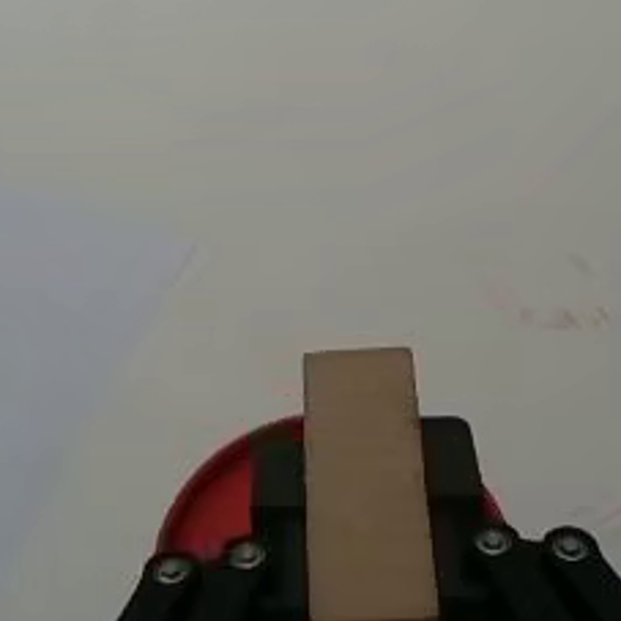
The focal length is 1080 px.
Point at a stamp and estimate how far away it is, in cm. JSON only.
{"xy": [365, 411], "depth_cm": 15.7}
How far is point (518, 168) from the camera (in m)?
0.278
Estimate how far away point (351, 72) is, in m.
0.298
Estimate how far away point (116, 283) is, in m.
0.249
